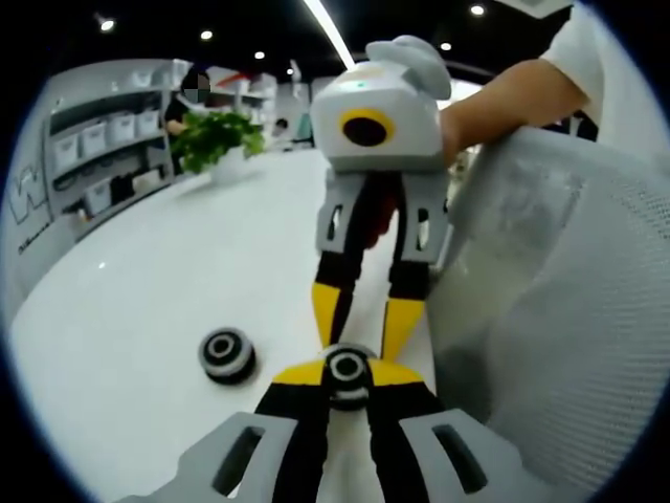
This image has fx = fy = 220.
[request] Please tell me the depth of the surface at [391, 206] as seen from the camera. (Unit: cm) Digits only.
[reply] 17.5
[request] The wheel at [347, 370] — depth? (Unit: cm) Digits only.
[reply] 11.8
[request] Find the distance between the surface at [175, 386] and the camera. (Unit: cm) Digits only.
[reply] 11.3
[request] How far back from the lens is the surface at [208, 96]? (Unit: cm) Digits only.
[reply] 211.4
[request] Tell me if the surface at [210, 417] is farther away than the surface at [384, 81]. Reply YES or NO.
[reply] YES
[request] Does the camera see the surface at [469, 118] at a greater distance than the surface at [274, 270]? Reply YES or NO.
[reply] NO
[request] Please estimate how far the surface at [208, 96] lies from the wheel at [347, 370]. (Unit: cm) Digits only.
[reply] 361.7
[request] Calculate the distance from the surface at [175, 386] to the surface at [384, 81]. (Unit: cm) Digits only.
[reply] 23.6
